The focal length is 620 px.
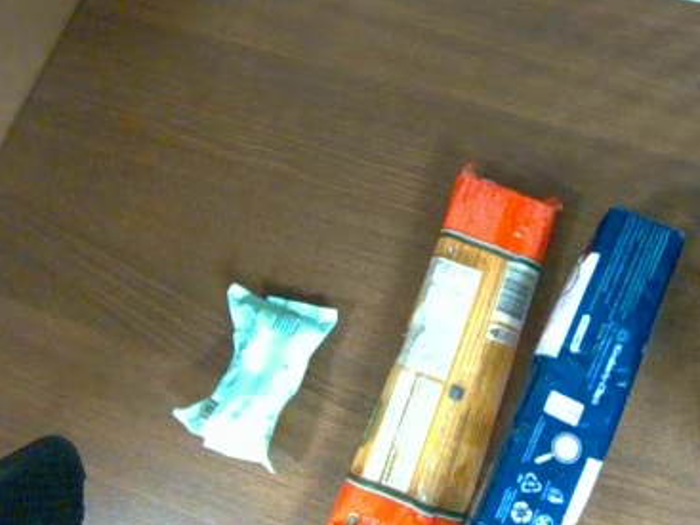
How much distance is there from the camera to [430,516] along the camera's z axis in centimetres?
40.2

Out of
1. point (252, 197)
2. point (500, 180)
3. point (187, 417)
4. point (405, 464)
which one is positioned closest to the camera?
point (405, 464)

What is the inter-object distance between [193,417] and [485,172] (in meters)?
0.284

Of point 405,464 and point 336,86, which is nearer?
point 405,464

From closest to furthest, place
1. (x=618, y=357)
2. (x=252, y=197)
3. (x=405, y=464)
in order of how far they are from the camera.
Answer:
1. (x=618, y=357)
2. (x=405, y=464)
3. (x=252, y=197)

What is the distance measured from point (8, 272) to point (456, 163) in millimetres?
386

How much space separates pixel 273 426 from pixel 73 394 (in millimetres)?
174

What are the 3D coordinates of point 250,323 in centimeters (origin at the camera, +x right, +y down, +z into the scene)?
(-7.1, 4.4, 46.9)

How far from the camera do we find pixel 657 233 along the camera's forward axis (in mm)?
378

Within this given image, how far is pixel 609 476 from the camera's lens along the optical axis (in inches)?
16.26

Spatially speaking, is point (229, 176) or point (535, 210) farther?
point (229, 176)

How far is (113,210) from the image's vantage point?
0.552 m

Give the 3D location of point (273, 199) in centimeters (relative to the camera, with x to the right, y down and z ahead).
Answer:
(-6.1, -5.2, 52.4)

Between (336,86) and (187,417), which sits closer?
(187,417)

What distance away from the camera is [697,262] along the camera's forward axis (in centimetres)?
43.6

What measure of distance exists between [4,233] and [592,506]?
1.713ft

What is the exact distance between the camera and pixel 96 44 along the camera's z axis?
0.604 m

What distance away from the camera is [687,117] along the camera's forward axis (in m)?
0.467

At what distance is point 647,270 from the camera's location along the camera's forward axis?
1.232ft

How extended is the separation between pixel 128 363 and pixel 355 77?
30.0 centimetres

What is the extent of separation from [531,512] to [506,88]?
0.331 metres

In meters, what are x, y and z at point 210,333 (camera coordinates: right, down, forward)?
(-0.107, 0.055, 0.503)

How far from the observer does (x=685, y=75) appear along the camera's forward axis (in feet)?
1.563
